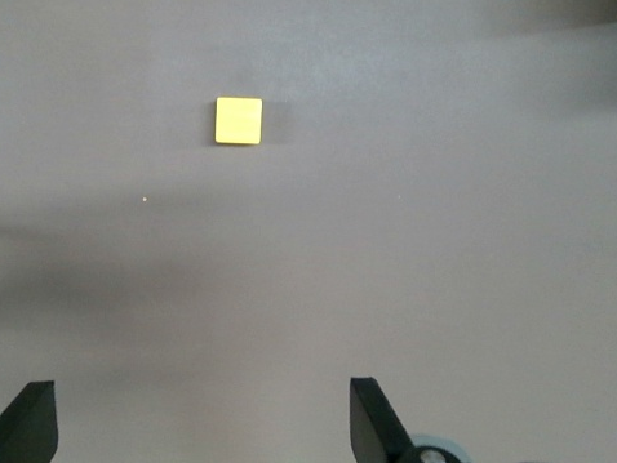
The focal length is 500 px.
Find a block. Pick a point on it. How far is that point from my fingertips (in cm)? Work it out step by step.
Where the fingertips would meet: pixel (204, 388), depth ≈ 16.4 cm
Block: pixel (236, 120), depth ≈ 55.1 cm
Ahead = object depth - fingertip depth = 55.1 - 16.4 = 38.7 cm
Right of the fingertips ≈ 1.1 cm
Down from the fingertips ≈ -15.5 cm
Total distance = √(ahead² + right² + down²) = √(38.7² + 1.1² + (-15.5)²) = 41.7 cm
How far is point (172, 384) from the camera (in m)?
0.655
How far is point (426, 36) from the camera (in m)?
0.577
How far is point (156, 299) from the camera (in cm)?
63.5
